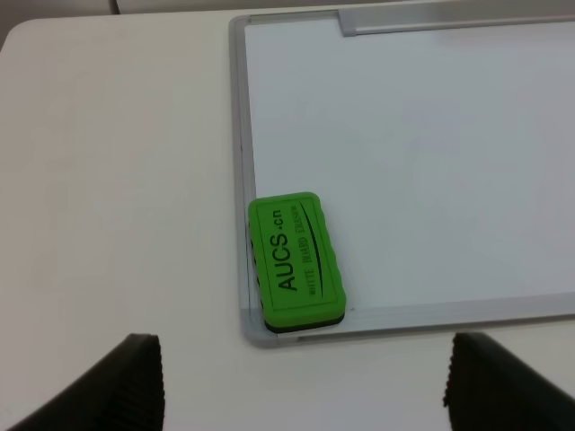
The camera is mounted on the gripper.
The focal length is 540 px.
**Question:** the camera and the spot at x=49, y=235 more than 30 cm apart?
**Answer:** yes

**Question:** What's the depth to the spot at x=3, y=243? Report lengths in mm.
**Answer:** approx. 443 mm

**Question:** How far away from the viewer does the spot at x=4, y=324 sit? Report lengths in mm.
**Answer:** approx. 401 mm

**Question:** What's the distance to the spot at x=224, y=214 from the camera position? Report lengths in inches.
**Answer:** approx. 18.2 in

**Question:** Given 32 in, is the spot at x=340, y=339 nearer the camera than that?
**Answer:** yes

